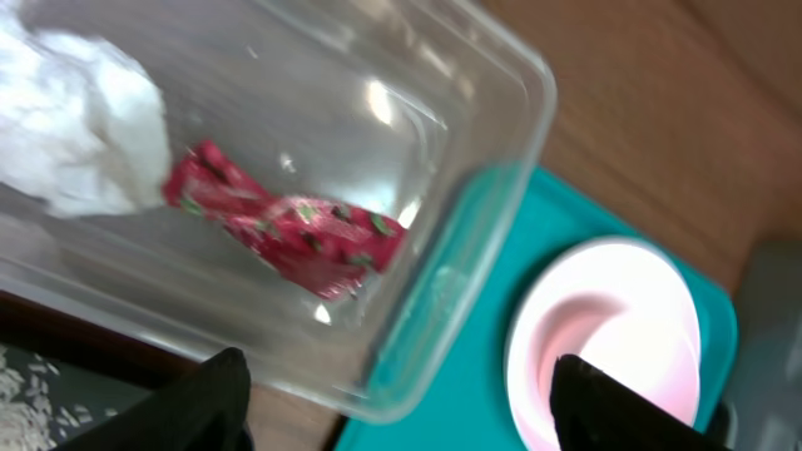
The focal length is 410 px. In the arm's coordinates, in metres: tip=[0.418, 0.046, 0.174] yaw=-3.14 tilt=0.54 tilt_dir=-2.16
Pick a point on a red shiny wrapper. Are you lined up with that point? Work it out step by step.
Red shiny wrapper: at (287, 226)
Spot straight below the gripper: (320, 281)
Gap right in the picture ≈ -0.019 m
Gap up in the picture ≈ 0.031 m
Picture right, in the arm's axes = (cos(yaw), sin(yaw)) = (cos(-3.14), sin(-3.14)) = (-1.000, -0.002)
Picture up, in the arm's axes = (-sin(yaw), cos(yaw)) = (0.002, -1.000)
Move = gap right × picture right + gap up × picture up = -0.019 × (-1.000, -0.002) + 0.031 × (0.002, -1.000) = (0.019, -0.031) m
Goal = tip + move = (0.418, 0.046) + (0.019, -0.031) = (0.437, 0.015) m
Length of the move = √(0.019² + (-0.031)²) = 0.036 m
Lined up (within 0.02 m)? 0.036 ≥ 0.02, so no
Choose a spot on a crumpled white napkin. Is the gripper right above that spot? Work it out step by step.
Crumpled white napkin: at (82, 125)
Spot straight below the gripper: (320, 281)
Gap right in the picture ≈ -0.116 m
Gap up in the picture ≈ 0.079 m
Picture right, in the arm's axes = (cos(yaw), sin(yaw)) = (cos(-3.14), sin(-3.14)) = (-1.000, -0.002)
Picture up, in the arm's axes = (-sin(yaw), cos(yaw)) = (0.002, -1.000)
Move = gap right × picture right + gap up × picture up = -0.116 × (-1.000, -0.002) + 0.079 × (0.002, -1.000) = (0.116, -0.079) m
Goal = tip + move = (0.418, 0.046) + (0.116, -0.079) = (0.534, -0.033) m
Length of the move = √(0.116² + (-0.079)²) = 0.140 m
Lined up (within 0.02 m)? 0.140 ≥ 0.02, so no
